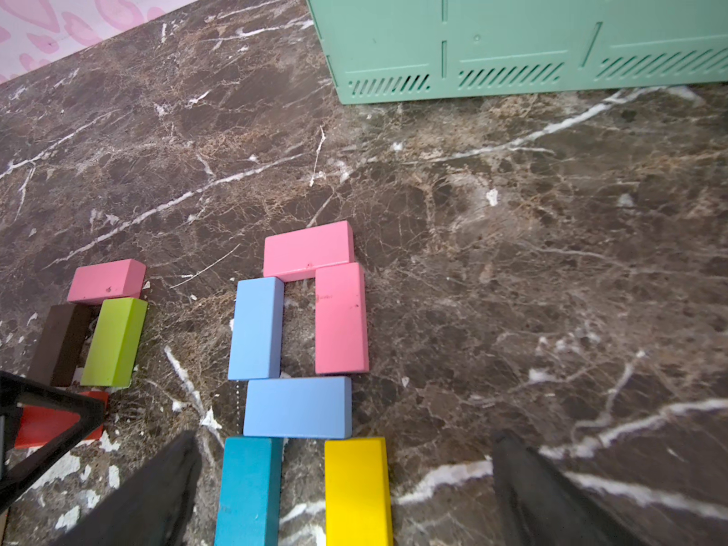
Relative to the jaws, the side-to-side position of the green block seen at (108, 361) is 171 mm to the left.
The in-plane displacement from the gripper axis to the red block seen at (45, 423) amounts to 212 mm to the left and 96 mm down.
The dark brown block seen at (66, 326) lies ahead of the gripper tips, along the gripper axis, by 136 mm.
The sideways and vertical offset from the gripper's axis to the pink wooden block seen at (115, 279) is 185 mm to the left and 25 mm down.
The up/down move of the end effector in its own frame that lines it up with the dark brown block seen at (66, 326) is 56 mm down.
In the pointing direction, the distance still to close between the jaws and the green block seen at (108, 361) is 107 mm.
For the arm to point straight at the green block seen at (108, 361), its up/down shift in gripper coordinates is 63 mm down.
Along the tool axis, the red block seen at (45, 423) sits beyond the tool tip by 84 mm.
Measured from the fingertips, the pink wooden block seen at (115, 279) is 241 mm away.
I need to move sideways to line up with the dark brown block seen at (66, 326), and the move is 223 mm to the left.
